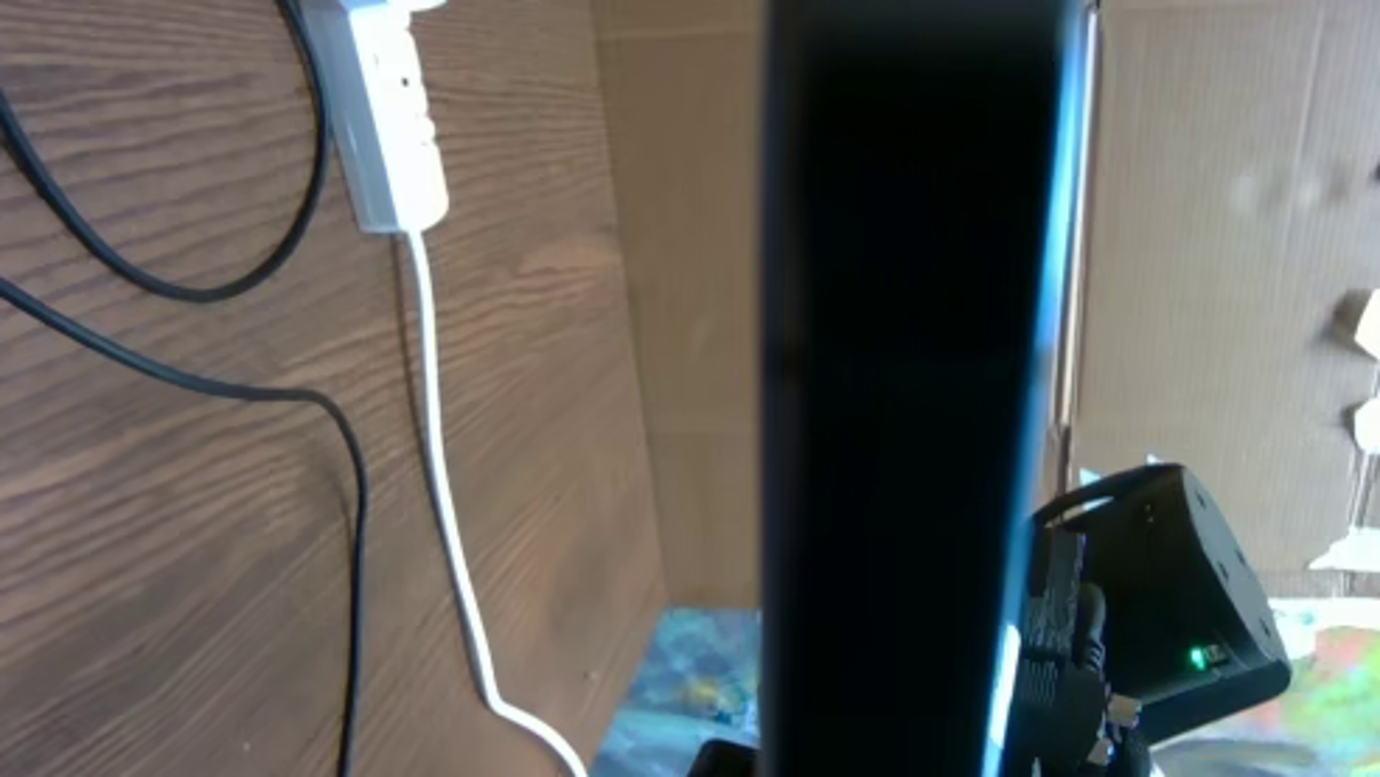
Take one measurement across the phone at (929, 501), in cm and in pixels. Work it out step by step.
Actual size ≈ 1.4 cm
Endpoints: (763, 499), (1027, 503)
Apparent size = √((1027 - 763)² + (503 - 499)²) = 264 px
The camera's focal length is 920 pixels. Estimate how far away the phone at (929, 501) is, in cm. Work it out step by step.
Distance = focal length · actual size / apparent size = 920 · 1.4 / 264 = 4.9 cm
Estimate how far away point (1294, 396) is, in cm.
88.8
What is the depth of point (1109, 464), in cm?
93.1
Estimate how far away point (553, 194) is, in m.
0.720
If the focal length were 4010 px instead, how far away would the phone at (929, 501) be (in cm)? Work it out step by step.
Distance = focal length · actual size / apparent size = 4010 · 1.4 / 264 = 21.3 cm
